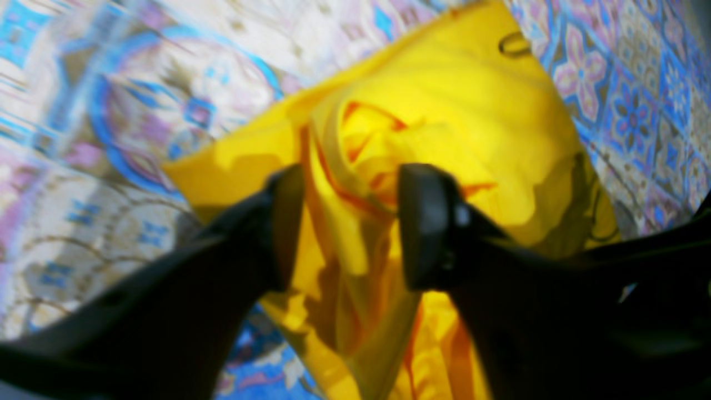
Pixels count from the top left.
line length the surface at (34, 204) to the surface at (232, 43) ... 12 centimeters
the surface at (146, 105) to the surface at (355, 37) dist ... 12 centimeters
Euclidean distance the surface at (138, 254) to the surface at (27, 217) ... 4 centimeters
